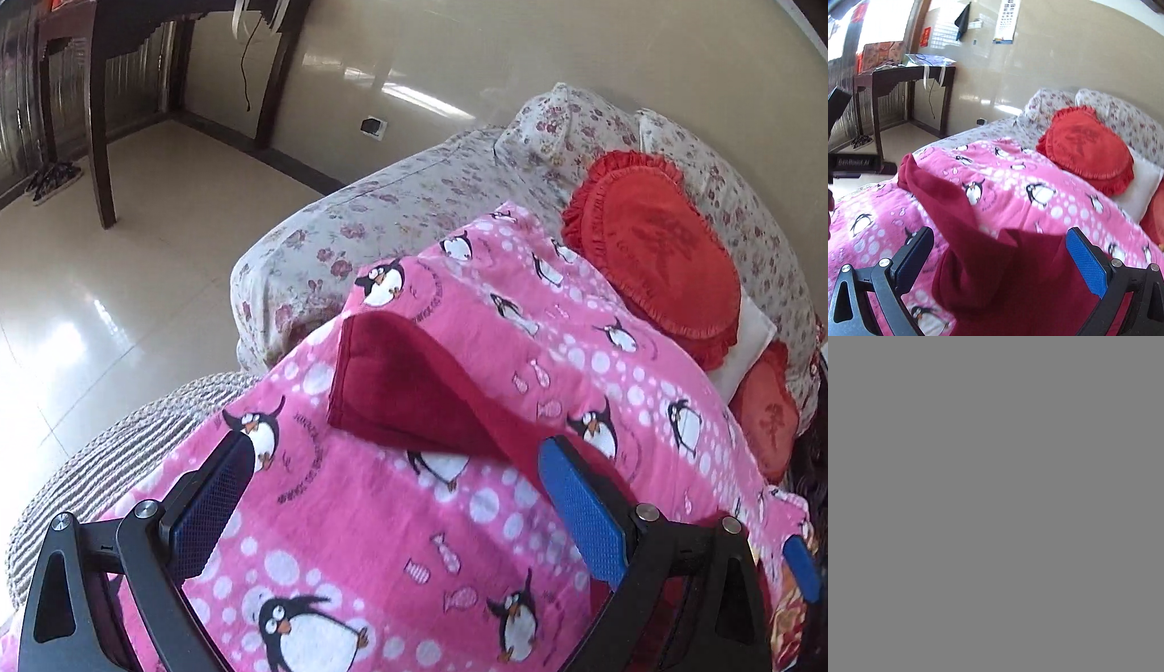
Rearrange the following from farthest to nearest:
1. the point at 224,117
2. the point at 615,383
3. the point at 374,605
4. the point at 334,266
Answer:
the point at 224,117 → the point at 334,266 → the point at 615,383 → the point at 374,605

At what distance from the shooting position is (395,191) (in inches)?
16.80

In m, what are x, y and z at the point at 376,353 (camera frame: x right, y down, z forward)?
(-0.019, 0.009, 0.178)

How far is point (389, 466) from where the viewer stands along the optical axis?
188 mm

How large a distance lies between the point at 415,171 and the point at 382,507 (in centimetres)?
46.9

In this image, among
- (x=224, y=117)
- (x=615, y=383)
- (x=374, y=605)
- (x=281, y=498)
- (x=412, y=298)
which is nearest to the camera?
(x=374, y=605)

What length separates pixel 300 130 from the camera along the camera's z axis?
46.94 inches

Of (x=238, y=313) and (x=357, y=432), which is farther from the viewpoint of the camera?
(x=238, y=313)

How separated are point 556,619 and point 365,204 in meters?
0.43

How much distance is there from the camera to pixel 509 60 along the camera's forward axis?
0.75 m

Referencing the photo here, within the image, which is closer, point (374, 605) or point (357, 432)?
point (374, 605)

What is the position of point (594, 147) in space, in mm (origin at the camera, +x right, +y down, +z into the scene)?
(379, -389, 578)

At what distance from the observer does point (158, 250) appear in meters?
0.81

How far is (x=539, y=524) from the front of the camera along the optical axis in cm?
17.6

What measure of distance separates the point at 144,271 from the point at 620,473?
1089 millimetres

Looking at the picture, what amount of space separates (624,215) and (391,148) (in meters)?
0.86

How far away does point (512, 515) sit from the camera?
17.7cm

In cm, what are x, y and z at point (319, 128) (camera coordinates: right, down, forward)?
(-35.7, -81.4, 116.1)

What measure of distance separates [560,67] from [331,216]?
873mm

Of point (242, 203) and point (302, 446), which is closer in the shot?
point (302, 446)

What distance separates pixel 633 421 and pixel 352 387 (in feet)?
0.69

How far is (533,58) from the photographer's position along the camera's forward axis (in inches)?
28.27

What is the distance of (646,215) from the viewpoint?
0.50m
